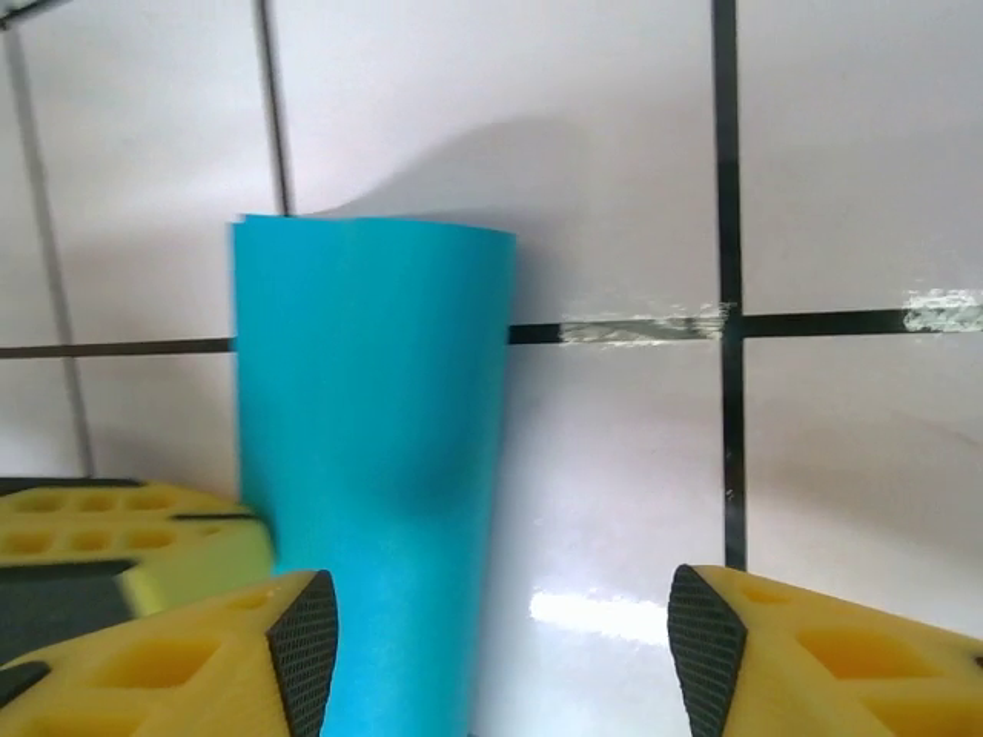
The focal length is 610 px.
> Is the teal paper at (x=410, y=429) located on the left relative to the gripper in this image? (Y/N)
Y
